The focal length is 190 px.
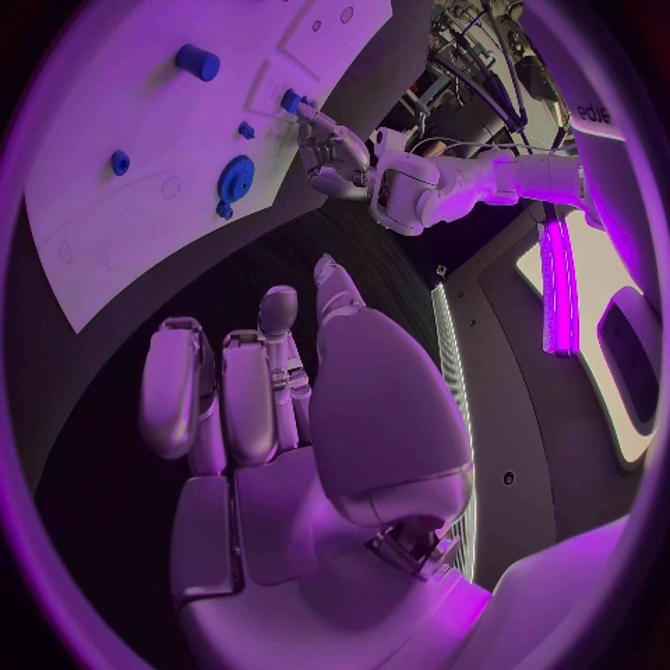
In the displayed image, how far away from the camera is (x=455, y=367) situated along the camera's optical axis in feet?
6.576

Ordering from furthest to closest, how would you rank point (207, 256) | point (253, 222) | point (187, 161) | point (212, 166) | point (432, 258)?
point (432, 258) → point (253, 222) → point (207, 256) → point (212, 166) → point (187, 161)

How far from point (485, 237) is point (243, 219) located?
372.8cm

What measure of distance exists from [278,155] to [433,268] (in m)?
3.232

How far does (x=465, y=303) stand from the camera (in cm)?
231.7

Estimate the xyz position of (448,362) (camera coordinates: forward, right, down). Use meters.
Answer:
(2.120, 1.526, 0.296)

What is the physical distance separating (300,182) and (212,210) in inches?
11.72

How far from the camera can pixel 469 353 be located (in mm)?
1929

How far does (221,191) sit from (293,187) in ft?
0.919

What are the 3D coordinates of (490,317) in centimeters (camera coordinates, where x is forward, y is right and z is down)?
(189.3, 207.1, -16.4)

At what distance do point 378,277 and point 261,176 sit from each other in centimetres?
147.3

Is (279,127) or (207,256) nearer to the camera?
(279,127)

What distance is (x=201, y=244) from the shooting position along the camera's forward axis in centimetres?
25.6

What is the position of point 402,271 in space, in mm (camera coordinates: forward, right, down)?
(2192, 908, -619)

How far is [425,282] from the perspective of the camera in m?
2.927

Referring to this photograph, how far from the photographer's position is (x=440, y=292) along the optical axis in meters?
2.831

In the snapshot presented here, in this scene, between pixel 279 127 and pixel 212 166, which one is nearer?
pixel 212 166

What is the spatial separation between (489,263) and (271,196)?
3329mm

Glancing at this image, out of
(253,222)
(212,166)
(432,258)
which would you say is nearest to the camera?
(212,166)

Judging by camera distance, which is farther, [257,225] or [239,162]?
[257,225]

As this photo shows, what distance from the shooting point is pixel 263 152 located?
0.748 ft

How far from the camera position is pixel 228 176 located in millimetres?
191

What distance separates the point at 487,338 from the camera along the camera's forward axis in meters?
1.813
